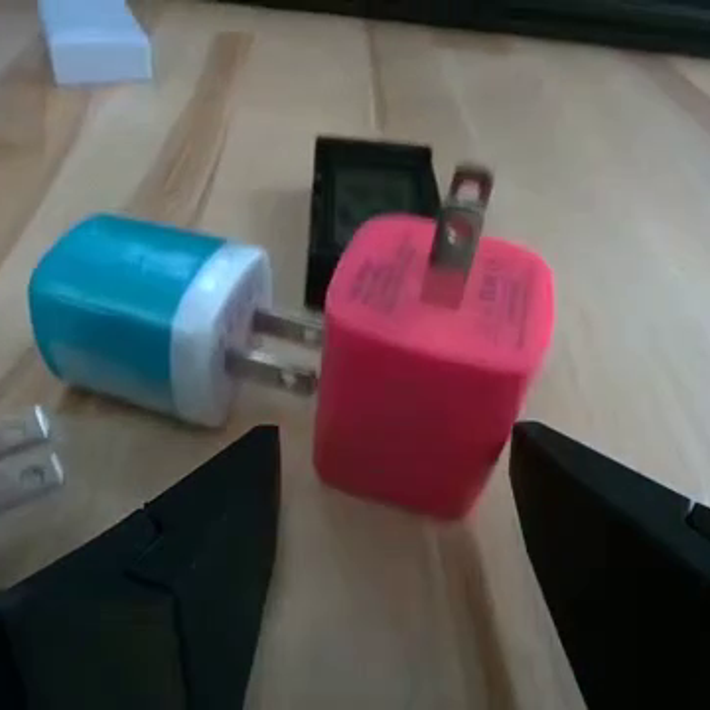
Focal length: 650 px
[request] Which side of the pink plug cube seen at (434,365), right or left in the image, would need padding to protect it from a sideways knock against the teal-and-white plug? Answer in JSON.
[reply] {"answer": "left"}
[request] A box must be placed so both the teal-and-white plug and the pink plug cube seen at (434,365) are to its left in the image. Which one should it sit just beside, the teal-and-white plug or the pink plug cube seen at (434,365)? Answer in JSON.
[reply] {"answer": "the pink plug cube"}
